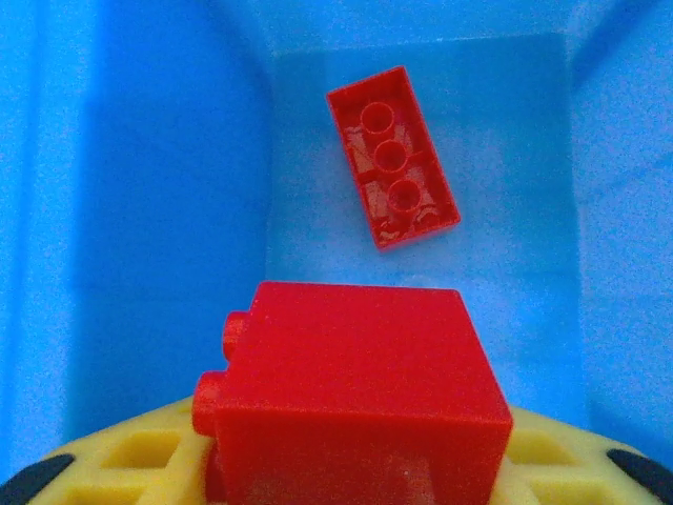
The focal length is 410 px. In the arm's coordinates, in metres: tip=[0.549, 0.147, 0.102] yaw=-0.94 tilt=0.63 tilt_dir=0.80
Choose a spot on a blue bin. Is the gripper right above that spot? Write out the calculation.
Blue bin: pixel (176, 176)
Where the gripper would land: (338, 409)
Offset right in the image ≈ -0.047 m
Offset up in the image ≈ 0.061 m
Image right, in the arm's axes = (cos(yaw), sin(yaw)) = (cos(-0.94), sin(-0.94)) = (0.590, -0.808)
Image up, in the arm's axes = (-sin(yaw), cos(yaw)) = (0.808, 0.590)
Move = offset right * image right + offset up * image up = -0.047 * (0.590, -0.808) + 0.061 * (0.808, 0.590) = (0.022, 0.074) m
New position = tip + move = (0.549, 0.147) + (0.022, 0.074) = (0.571, 0.221) m
Distance to move = sqrt(0.022^2 + 0.074^2) = 0.077 m
Lined up (within 0.02 m)? 0.077 >= 0.02, so no
